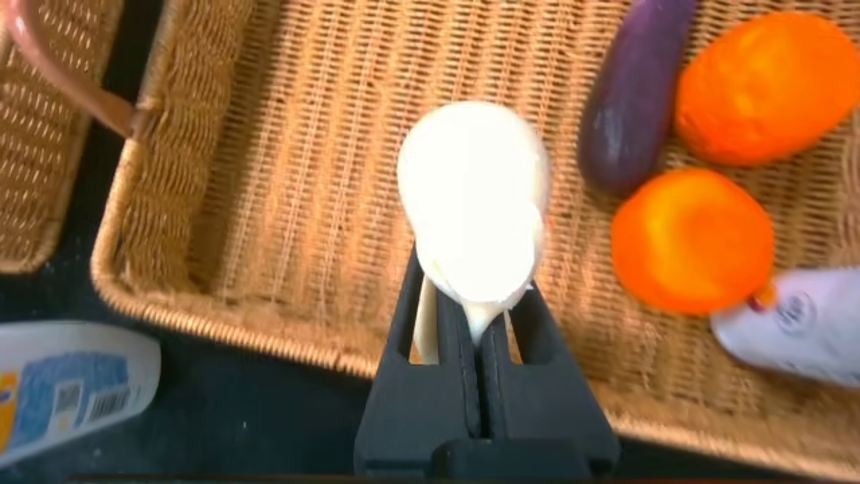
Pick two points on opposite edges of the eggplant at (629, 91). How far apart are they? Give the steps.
Real span ≈ 4.0 cm
Endpoints: (596, 84), (672, 101)
Span in the image = √((672 − 596)² + (101 − 84)²) = 78 px
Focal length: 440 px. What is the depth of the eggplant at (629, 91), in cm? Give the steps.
Depth = focal length × real span ÷ span in the image = 440 × 4.0 ÷ 78 = 22.6 cm
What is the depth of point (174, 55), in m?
0.228
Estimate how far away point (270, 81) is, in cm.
28.4
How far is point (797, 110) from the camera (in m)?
0.198
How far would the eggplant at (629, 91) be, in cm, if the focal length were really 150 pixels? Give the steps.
Depth = focal length × real span ÷ span in the image = 150 × 4.0 ÷ 78 = 7.7 cm
